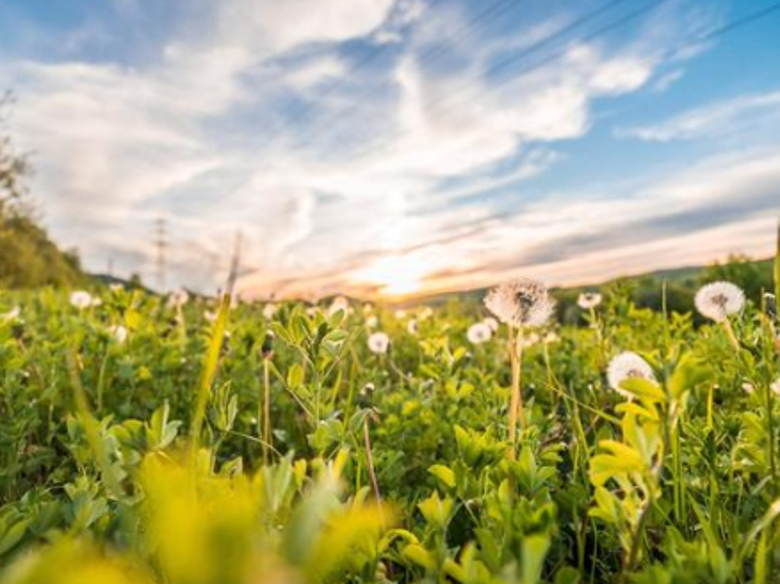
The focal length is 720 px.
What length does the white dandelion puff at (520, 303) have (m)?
0.045 m.
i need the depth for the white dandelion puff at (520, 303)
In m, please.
0.460 m.
